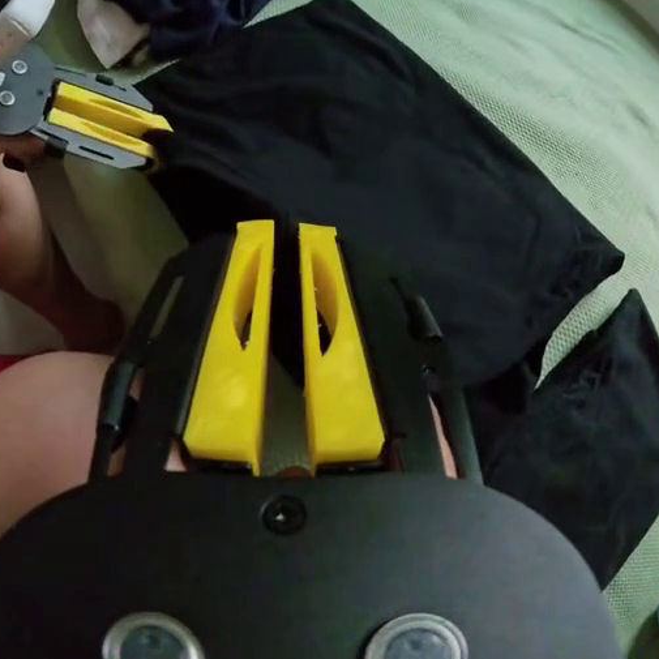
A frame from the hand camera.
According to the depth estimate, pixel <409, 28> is 41.0 centimetres from the camera.
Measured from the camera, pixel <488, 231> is 35.3 centimetres away.
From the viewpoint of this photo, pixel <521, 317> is 33.3 centimetres away.
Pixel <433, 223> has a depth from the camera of 34.8 centimetres.
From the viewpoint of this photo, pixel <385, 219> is 34.2 centimetres away.
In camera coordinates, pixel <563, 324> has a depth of 35.8 centimetres.
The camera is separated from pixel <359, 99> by 36.8 centimetres.
